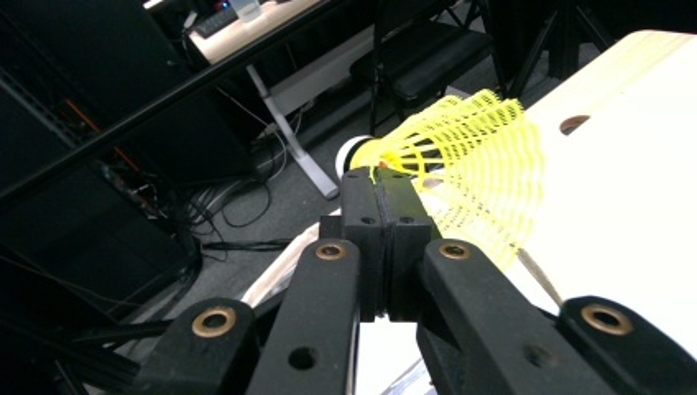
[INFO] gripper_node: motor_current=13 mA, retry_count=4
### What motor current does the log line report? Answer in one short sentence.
The motor current is 13 mA.

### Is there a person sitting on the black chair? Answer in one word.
No

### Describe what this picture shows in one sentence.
A black gripper is in front of a yellow shuttlecock by a white-topped table, with a black folding chair, a desk and loose cables in the background.

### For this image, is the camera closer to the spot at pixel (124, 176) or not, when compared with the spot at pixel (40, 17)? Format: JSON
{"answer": false}

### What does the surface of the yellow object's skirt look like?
It has an open, net-like pattern full of small holes.

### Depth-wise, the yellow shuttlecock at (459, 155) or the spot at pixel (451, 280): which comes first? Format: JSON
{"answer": "spot at pixel (451, 280)"}

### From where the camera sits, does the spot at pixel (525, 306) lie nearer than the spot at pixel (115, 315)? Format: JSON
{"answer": true}

